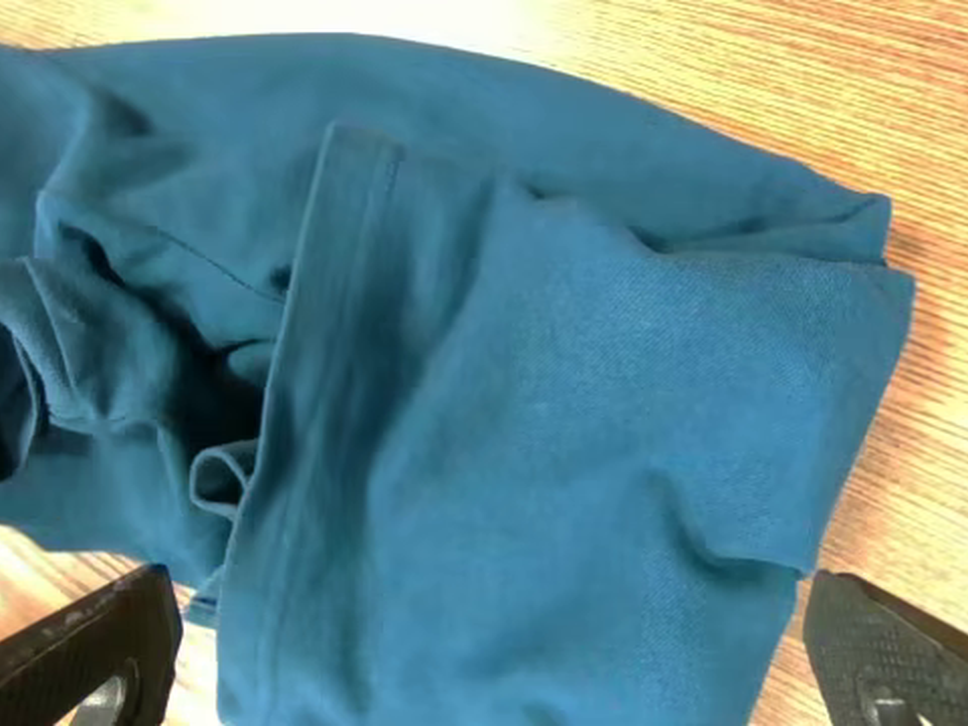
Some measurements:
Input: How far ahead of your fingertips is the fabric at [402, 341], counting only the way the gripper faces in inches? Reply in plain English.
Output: 5.1 inches forward.
